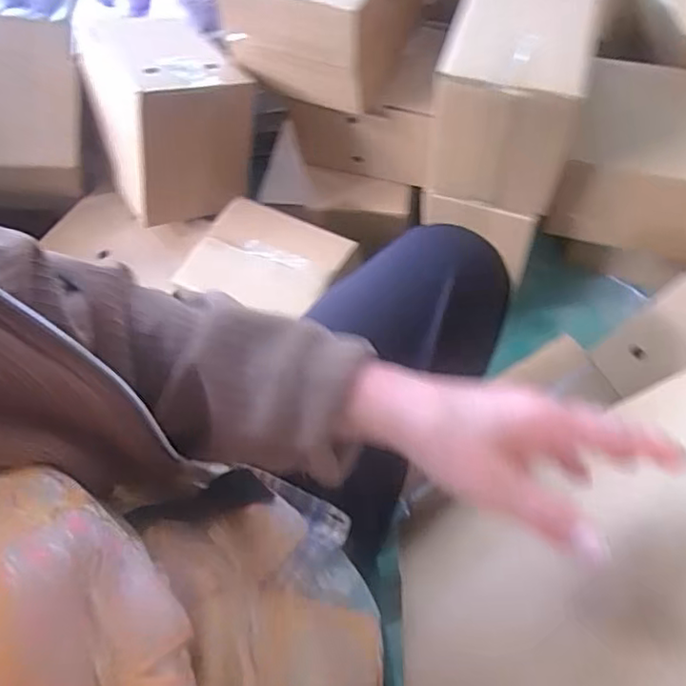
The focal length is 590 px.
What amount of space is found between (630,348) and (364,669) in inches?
20.76

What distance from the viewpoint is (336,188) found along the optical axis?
3.187ft

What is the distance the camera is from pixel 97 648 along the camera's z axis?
223mm

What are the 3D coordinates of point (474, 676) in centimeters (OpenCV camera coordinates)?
(7.8, 18.8, 36.6)

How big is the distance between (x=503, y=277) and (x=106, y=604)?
1.541 ft

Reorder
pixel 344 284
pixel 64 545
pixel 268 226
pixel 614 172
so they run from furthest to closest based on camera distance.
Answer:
pixel 268 226 → pixel 614 172 → pixel 344 284 → pixel 64 545

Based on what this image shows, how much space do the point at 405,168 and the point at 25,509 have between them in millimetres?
768

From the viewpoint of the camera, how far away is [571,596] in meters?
0.373

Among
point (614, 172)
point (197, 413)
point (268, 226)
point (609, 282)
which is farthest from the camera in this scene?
point (609, 282)

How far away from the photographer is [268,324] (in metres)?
0.355

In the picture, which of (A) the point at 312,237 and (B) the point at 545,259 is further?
(B) the point at 545,259

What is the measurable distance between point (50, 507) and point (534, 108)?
60.2cm

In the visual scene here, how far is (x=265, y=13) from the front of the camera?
71.9cm

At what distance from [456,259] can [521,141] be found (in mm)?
208

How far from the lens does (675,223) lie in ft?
2.488

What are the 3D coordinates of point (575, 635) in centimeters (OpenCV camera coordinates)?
(13.0, 15.8, 34.6)

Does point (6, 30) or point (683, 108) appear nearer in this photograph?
point (683, 108)

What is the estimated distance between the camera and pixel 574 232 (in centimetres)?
83.0

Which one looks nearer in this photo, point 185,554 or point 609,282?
point 185,554

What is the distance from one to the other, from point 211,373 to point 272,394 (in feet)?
0.121

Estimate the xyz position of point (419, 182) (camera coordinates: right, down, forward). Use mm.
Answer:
(125, -261, 909)

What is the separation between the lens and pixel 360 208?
0.945m

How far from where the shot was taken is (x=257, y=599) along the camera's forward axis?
364 mm
